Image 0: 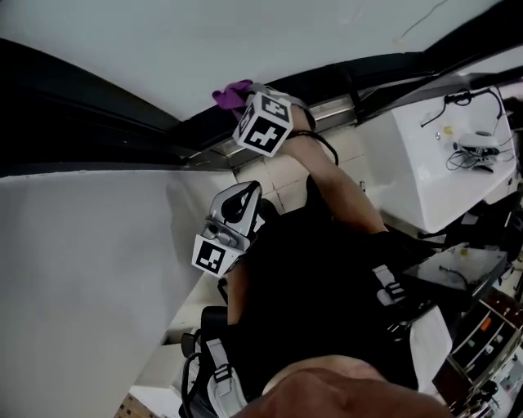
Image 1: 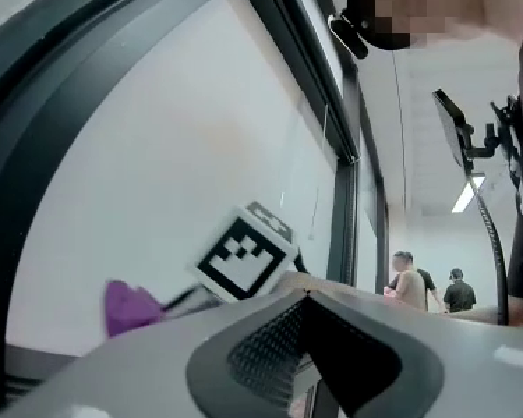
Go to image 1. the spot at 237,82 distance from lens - 39.9 cm.
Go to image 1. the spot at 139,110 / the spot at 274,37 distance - 45.7 cm.
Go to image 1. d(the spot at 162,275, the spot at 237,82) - 37.7 cm.
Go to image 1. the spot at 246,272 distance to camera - 15.9 cm.
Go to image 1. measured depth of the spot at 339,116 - 71.1 cm.
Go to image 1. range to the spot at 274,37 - 48.2 cm.
